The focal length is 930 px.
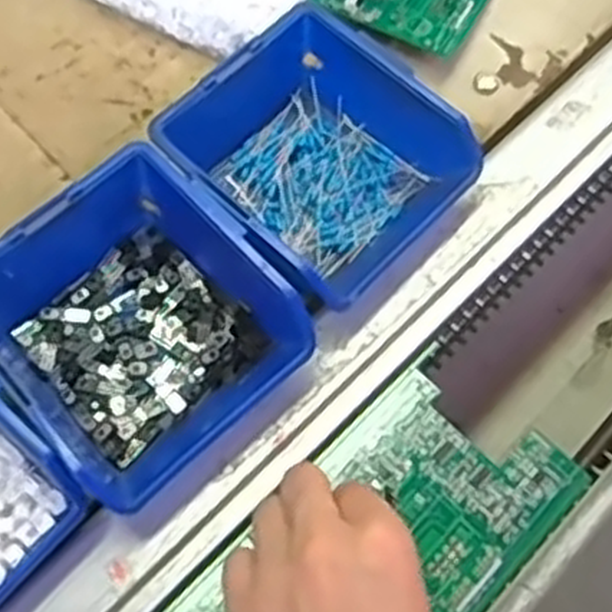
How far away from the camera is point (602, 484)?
0.427 m

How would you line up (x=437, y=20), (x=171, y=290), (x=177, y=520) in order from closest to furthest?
(x=177, y=520), (x=171, y=290), (x=437, y=20)

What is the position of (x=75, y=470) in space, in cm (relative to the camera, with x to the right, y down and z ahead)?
(-9.5, 6.6, 40.0)

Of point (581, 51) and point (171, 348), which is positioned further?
point (581, 51)

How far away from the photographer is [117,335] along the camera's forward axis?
46.9 cm

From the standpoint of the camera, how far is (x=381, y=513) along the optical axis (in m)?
0.360

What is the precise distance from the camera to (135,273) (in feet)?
1.574

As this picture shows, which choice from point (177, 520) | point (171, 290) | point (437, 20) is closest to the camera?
point (177, 520)

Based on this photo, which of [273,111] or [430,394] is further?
[273,111]

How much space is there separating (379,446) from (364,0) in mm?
258

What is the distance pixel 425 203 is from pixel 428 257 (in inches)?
1.27

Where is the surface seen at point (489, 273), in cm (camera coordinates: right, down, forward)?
(9.4, -1.7, 47.7)

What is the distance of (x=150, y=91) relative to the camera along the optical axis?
53.1 centimetres

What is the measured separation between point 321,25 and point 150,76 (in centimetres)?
11.7

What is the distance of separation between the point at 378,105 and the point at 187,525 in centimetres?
22.8

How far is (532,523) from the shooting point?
0.428 m

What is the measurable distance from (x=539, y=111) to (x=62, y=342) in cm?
28.3

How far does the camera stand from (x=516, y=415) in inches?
21.75

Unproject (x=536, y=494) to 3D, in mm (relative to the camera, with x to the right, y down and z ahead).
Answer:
(104, 83, 432)

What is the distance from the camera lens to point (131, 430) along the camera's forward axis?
0.452 m

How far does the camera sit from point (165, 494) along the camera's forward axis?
43.2 cm

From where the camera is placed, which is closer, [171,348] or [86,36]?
[171,348]

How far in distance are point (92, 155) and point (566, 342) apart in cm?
30.1
